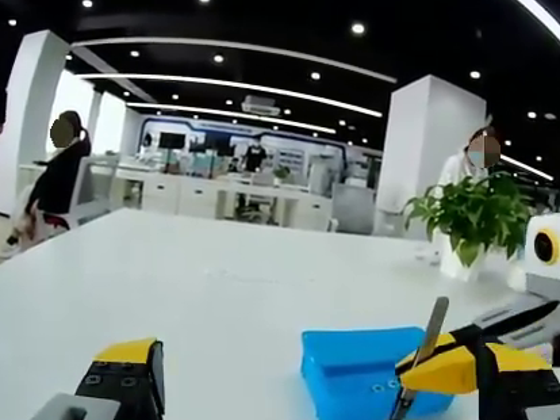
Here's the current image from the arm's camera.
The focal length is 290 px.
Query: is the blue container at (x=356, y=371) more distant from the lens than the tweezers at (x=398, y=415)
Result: Yes
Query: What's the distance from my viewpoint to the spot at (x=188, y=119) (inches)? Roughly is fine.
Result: 208 inches
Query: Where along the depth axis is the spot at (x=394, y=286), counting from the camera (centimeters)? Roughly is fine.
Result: 64 centimeters
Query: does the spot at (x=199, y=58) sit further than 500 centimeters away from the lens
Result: No
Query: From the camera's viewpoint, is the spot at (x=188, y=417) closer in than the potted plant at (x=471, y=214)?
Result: Yes
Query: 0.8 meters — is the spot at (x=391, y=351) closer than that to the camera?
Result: Yes
